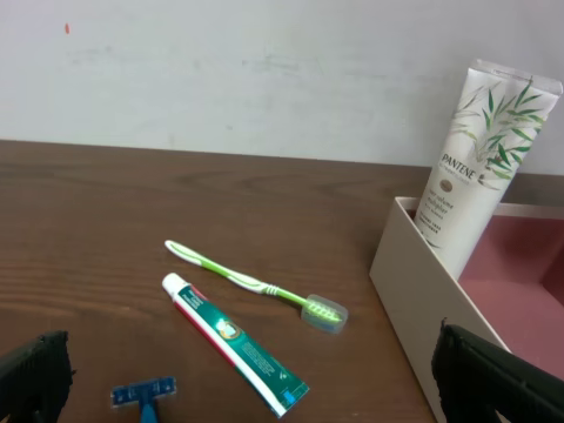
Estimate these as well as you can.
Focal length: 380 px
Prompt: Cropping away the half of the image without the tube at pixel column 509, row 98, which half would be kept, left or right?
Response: Right.

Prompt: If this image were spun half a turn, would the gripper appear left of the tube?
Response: No.

